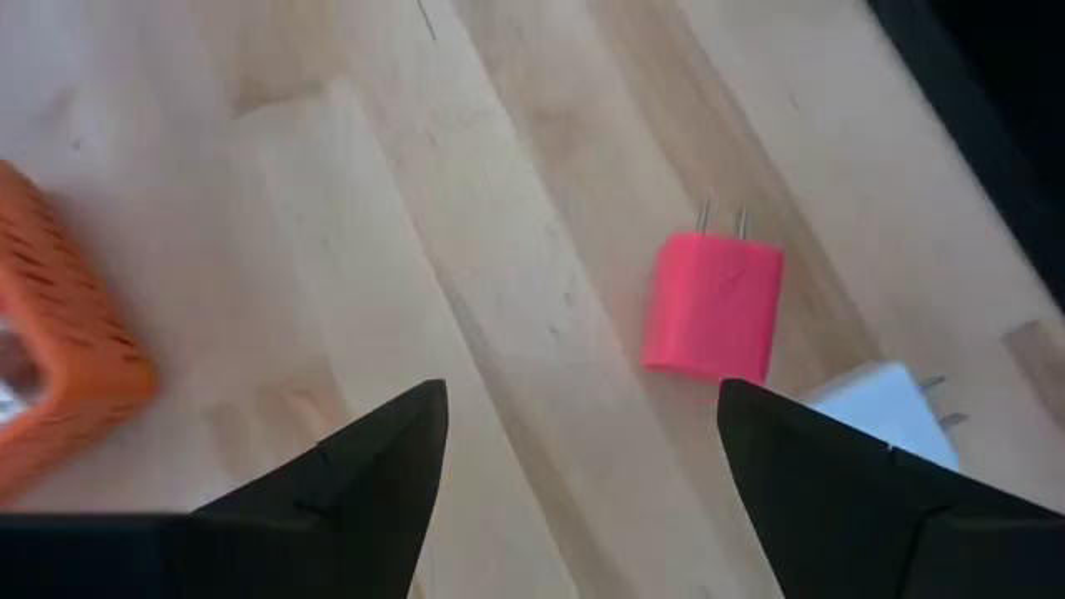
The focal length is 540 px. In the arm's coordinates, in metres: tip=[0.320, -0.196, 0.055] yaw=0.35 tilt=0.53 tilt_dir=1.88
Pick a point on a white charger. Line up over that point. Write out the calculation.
White charger: at (881, 413)
Going straight down, the gripper lands at: (565, 401)
Gap right in the picture ≈ 0.086 m
Gap up in the picture ≈ -0.004 m
Picture right, in the arm's axes = (cos(yaw), sin(yaw)) = (cos(0.35), sin(0.35)) = (0.939, 0.343)
Picture up, in the arm's axes = (-sin(yaw), cos(yaw)) = (-0.343, 0.939)
Move = gap right × picture right + gap up × picture up = 0.086 × (0.939, 0.343) + (-0.004) × (-0.343, 0.939) = (0.082, 0.026) m
New position = tip + move = (0.320, -0.196) + (0.082, 0.026) = (0.402, -0.170) m
Distance to move = √(0.082² + 0.026²) = 0.086 m
Lined up to begin with (within 0.02 m)? 0.086 ≥ 0.02, so no
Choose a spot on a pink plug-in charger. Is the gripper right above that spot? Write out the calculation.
Pink plug-in charger: at (716, 308)
Going straight down, the gripper lands at: (565, 401)
Gap right in the picture ≈ 0.038 m
Gap up in the picture ≈ 0.025 m
Picture right, in the arm's axes = (cos(yaw), sin(yaw)) = (cos(0.35), sin(0.35)) = (0.939, 0.343)
Picture up, in the arm's axes = (-sin(yaw), cos(yaw)) = (-0.343, 0.939)
Move = gap right × picture right + gap up × picture up = 0.038 × (0.939, 0.343) + 0.025 × (-0.343, 0.939) = (0.027, 0.037) m
New position = tip + move = (0.320, -0.196) + (0.027, 0.037) = (0.347, -0.159) m
Distance to move = √(0.027² + 0.037²) = 0.046 m
Lined up (within 0.02 m)? 0.046 ≥ 0.02, so no
